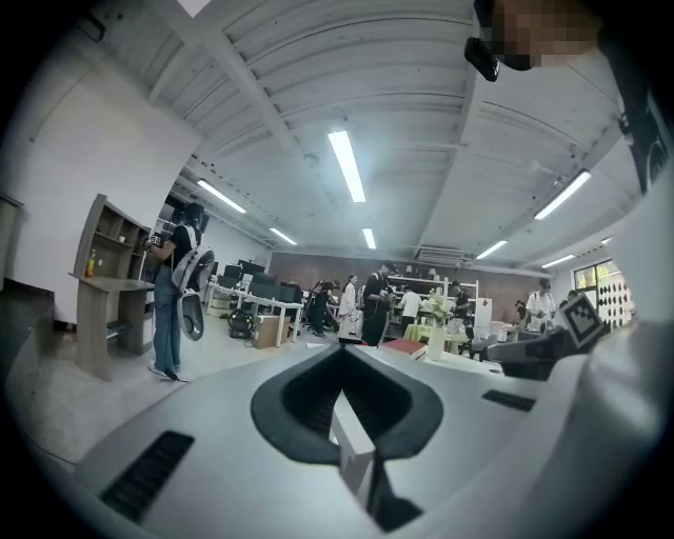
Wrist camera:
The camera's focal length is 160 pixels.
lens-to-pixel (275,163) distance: 7.3 feet
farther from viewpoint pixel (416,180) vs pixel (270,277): Pixel (270,277)
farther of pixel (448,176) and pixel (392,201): Pixel (392,201)
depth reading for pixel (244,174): 8.1 feet
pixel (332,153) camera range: 6.4 feet
